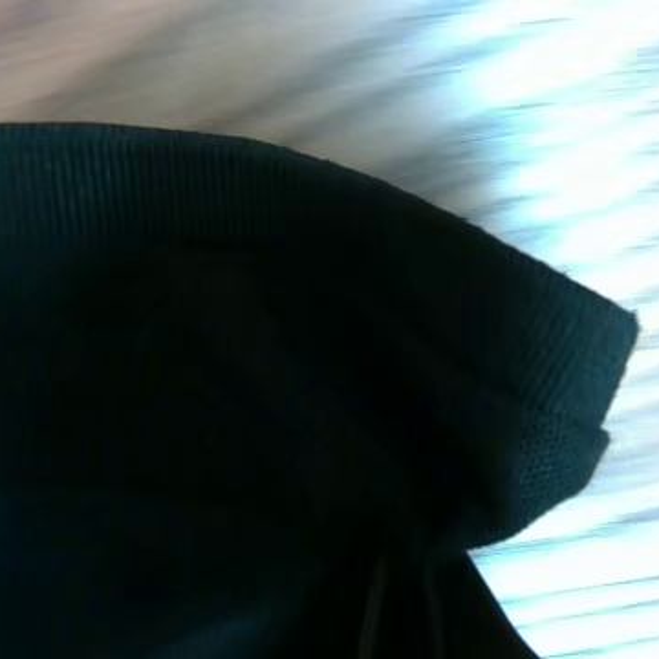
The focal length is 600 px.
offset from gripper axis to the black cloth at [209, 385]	28 millimetres to the left; 26 millimetres up
